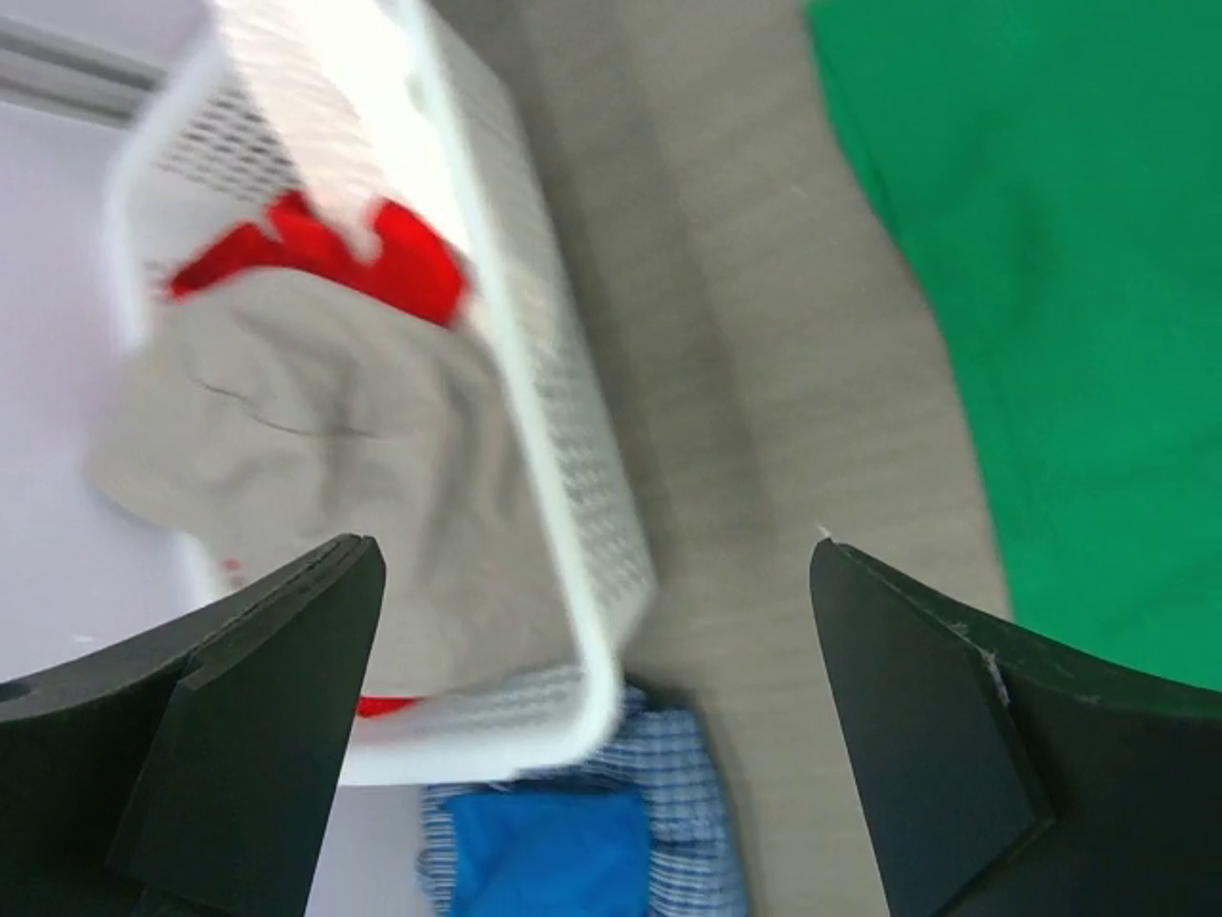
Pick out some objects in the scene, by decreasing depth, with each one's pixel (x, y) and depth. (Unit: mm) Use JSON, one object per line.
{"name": "white plastic basket", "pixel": [201, 159], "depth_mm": 408}
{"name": "blue cloth", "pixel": [518, 853], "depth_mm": 359}
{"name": "blue checkered cloth", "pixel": [695, 870], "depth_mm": 331}
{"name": "red cloth", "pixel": [415, 272], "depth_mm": 313}
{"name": "gray cloth", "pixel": [270, 415], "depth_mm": 301}
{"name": "green cloth", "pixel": [1049, 172], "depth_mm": 264}

